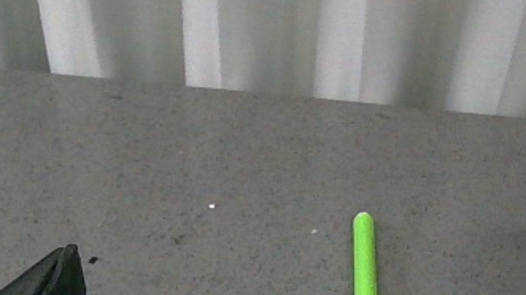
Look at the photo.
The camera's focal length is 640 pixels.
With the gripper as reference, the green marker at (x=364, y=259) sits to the right.
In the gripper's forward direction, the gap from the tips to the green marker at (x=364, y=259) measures 27.9 centimetres.
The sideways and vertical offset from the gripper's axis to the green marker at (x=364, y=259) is 5.7 centimetres right and 23.6 centimetres down.
